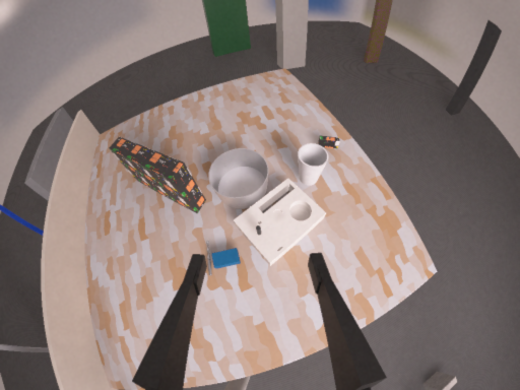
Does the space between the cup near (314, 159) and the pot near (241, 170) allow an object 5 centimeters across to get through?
Yep
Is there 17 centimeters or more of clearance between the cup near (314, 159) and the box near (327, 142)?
Nope
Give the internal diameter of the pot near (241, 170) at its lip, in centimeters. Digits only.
14
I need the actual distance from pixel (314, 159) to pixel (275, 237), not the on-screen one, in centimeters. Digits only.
22
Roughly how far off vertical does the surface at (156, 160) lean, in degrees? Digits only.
90
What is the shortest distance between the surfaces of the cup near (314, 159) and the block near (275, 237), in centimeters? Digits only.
3
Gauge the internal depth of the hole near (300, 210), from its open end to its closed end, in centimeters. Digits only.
2
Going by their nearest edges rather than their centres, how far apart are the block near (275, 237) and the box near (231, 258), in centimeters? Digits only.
3
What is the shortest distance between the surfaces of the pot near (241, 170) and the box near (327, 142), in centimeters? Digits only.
19
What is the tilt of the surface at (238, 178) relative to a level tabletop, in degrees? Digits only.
0
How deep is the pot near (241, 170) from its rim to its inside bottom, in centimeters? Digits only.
7
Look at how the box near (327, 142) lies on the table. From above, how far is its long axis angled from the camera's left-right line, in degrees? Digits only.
8
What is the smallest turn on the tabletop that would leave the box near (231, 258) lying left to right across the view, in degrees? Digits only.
14
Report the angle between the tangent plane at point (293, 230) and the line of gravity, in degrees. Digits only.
90
